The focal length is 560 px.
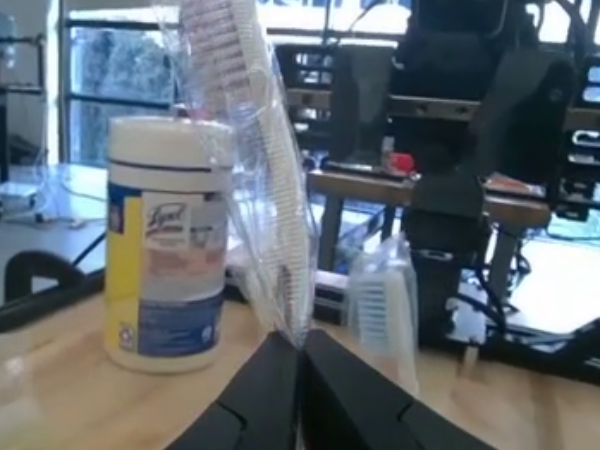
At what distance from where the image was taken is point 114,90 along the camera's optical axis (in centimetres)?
533.7

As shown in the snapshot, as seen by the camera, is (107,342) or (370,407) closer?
(370,407)

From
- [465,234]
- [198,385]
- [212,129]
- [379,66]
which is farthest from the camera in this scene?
[465,234]

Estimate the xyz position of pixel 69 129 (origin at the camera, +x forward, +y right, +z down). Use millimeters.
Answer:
(5522, -2345, -971)

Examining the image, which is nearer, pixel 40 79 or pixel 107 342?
pixel 107 342

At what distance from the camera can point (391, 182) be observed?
1886mm

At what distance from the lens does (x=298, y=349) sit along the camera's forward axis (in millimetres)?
95

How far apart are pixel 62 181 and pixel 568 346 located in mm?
5045

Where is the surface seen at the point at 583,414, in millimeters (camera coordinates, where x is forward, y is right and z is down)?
(501, 247, 167)

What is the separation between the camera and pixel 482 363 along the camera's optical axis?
0.585 metres

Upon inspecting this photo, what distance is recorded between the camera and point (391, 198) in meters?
1.875

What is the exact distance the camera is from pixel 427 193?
0.571 m

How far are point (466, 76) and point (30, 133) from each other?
527.0cm

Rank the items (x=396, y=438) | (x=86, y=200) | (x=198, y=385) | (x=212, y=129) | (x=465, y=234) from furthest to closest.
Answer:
(x=86, y=200)
(x=465, y=234)
(x=198, y=385)
(x=212, y=129)
(x=396, y=438)

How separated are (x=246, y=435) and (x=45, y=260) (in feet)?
2.026

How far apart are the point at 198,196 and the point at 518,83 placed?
0.817ft

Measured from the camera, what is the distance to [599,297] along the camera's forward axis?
132.75 inches

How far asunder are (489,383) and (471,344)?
0.176 feet

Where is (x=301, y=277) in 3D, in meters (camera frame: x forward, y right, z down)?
(0.105, 0.000, 0.010)

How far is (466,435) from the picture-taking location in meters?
0.066

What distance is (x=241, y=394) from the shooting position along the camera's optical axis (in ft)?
0.246

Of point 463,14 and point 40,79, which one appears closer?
point 463,14

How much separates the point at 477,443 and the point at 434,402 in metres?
0.455
